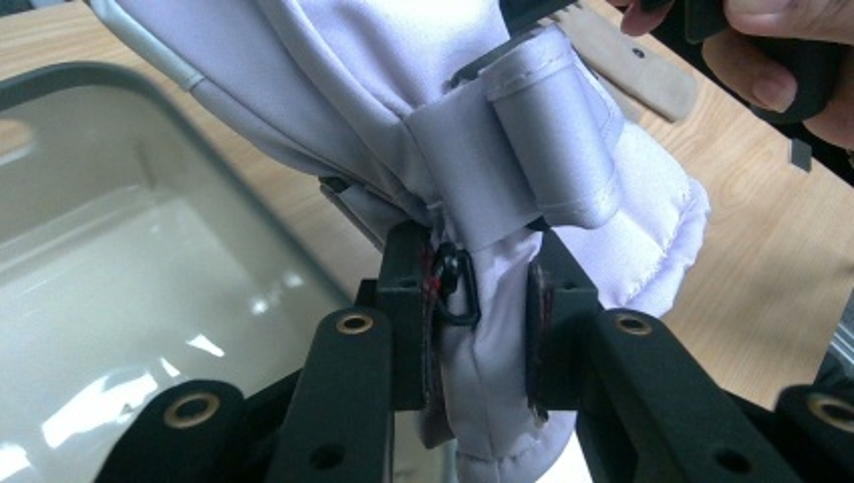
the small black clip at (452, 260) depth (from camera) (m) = 0.086
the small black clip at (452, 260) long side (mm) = 16
